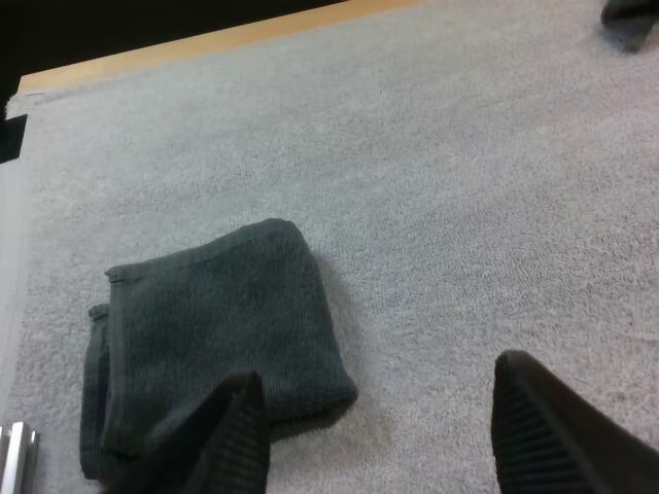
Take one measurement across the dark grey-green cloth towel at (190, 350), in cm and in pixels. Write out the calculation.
True span ≈ 14.5 cm
Edges: (84, 379), (330, 314)
Span in the image = sqrt((330 - 84)^2 + (379 - 314)^2) = 254 px
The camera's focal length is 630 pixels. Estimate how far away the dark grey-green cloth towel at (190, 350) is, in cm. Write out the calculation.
Distance from the camera = focal length * true span / span in the image = 630 * 14.5 / 254 = 36.0 cm
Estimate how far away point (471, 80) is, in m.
0.596
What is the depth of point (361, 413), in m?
0.358
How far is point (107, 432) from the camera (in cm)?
32.3
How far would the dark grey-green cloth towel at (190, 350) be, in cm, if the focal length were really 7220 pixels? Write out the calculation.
Distance from the camera = focal length * true span / span in the image = 7220 * 14.5 / 254 = 412.2 cm
